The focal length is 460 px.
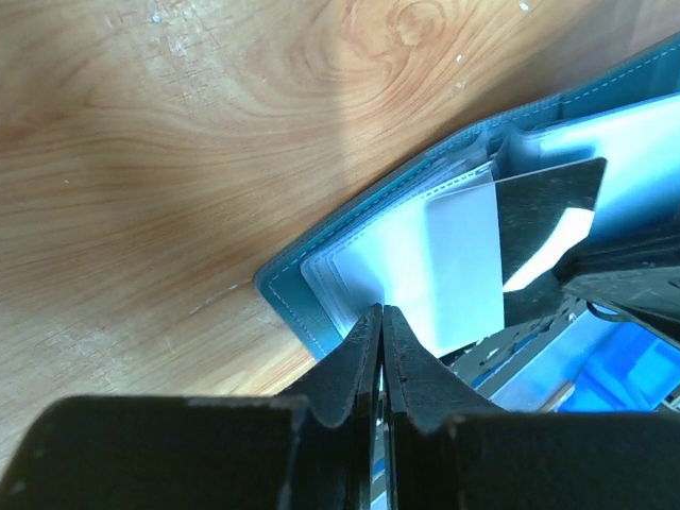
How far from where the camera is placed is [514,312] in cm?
17.2

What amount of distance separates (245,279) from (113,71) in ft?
0.188

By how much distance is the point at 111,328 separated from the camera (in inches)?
4.04

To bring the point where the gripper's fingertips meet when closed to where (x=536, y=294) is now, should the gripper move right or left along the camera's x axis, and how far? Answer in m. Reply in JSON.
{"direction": "right", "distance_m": 0.061}

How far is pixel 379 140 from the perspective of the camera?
11.7cm

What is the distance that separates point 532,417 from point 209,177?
0.259 feet

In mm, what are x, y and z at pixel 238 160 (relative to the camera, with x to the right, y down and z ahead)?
(-20, -19, 96)

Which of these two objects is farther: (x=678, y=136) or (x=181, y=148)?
(x=678, y=136)

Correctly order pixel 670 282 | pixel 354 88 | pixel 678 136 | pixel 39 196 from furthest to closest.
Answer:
pixel 670 282, pixel 678 136, pixel 354 88, pixel 39 196

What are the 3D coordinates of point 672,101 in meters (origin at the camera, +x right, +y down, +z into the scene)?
(0.091, -0.042, 0.117)

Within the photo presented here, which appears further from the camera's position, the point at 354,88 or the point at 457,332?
the point at 457,332

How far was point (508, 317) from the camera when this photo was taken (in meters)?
0.173

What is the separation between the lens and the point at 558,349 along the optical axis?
1.489 feet

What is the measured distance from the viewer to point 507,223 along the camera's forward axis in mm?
139

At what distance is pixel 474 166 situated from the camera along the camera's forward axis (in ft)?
0.421

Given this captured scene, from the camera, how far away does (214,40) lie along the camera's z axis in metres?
0.079

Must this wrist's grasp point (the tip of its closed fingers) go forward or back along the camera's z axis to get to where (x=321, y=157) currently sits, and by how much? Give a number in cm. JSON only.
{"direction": "back", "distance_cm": 4.0}

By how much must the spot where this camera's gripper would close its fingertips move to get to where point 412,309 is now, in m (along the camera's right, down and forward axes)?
(0.012, 0.000, 0.006)

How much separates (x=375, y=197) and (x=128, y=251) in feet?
0.200

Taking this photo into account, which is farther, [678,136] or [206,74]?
[678,136]

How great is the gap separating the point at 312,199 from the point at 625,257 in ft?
0.368

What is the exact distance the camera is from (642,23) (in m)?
0.163

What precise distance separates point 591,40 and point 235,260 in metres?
0.138

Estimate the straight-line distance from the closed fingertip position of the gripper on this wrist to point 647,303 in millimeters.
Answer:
102

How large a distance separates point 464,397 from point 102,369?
8.1 centimetres

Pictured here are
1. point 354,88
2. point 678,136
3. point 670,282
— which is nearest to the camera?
point 354,88

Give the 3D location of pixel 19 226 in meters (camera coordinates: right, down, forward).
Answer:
(-0.052, -0.005, 0.079)
